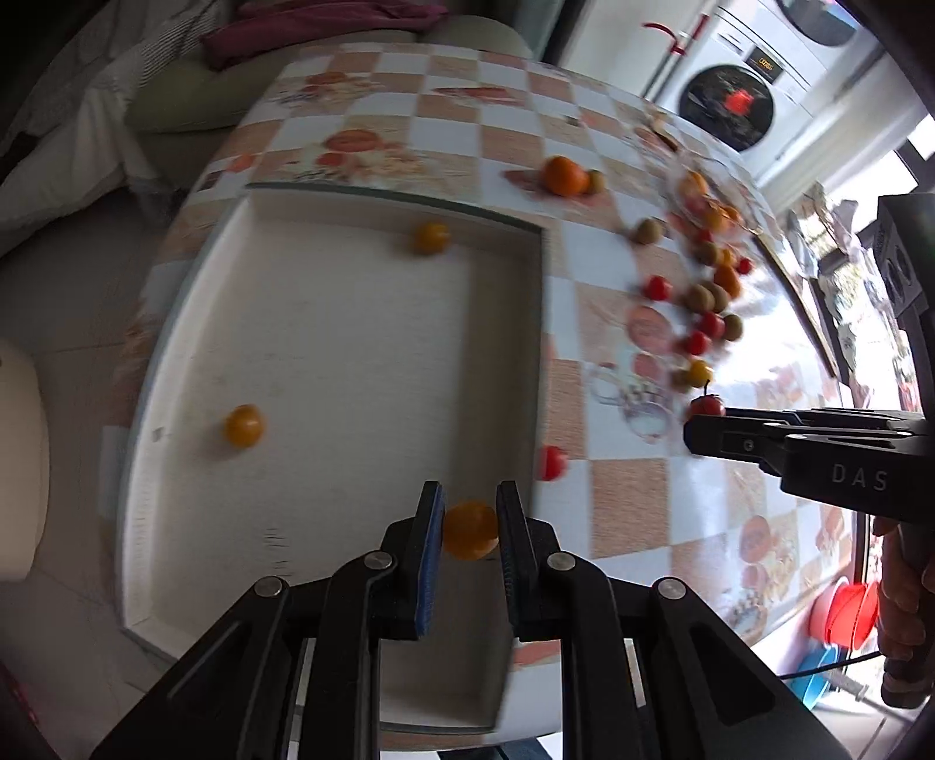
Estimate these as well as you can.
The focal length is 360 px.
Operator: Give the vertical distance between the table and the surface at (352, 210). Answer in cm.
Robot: It's 1.7cm up.
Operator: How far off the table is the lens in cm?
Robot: It's 19.3cm up.
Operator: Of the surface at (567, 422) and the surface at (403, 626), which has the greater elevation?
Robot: It's the surface at (403, 626).
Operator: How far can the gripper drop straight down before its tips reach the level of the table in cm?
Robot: The tips are 6.0cm up.
